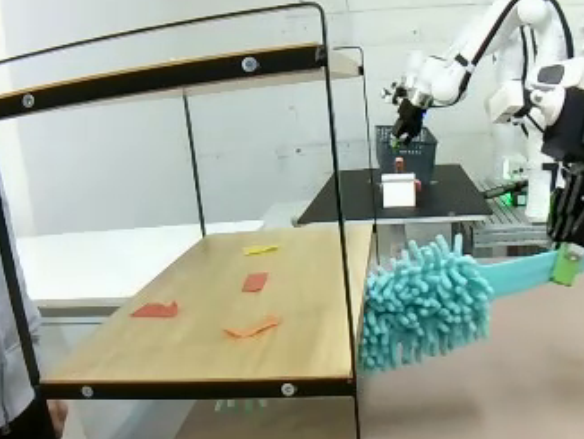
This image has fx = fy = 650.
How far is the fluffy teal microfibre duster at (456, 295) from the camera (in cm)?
59.5
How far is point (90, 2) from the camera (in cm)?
234.3
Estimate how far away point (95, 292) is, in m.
1.163
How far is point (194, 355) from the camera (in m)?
0.414
